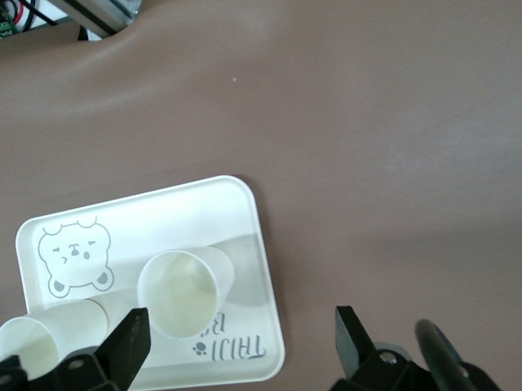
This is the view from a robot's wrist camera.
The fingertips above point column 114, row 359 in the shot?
yes

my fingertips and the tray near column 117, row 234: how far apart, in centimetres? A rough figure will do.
26

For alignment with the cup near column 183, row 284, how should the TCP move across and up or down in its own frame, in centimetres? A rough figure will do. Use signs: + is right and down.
-7, 5

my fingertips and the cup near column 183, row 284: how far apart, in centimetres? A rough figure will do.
19

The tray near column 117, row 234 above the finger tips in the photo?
yes

